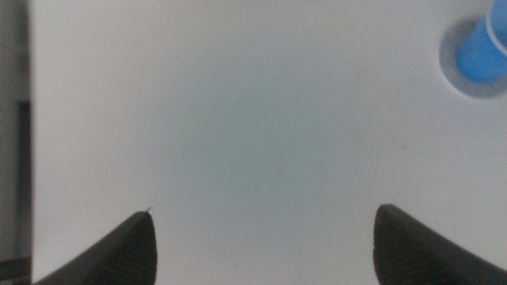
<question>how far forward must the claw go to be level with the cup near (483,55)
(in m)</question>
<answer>0.252 meters.</answer>
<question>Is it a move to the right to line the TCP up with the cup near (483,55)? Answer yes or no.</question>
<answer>Yes.</answer>
